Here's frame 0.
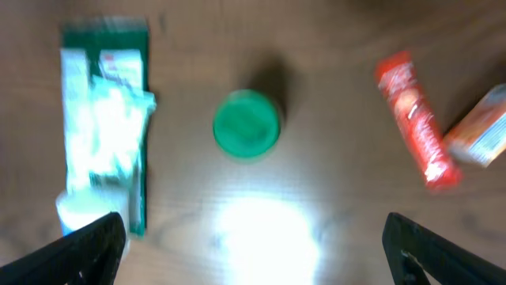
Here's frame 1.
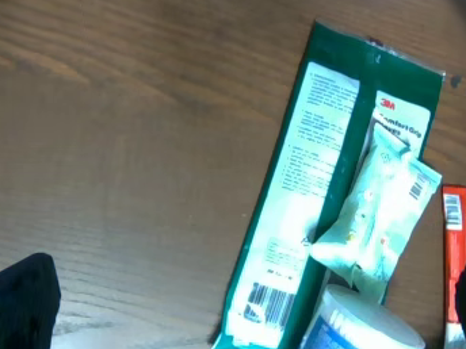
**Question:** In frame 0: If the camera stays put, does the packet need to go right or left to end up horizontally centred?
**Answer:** left

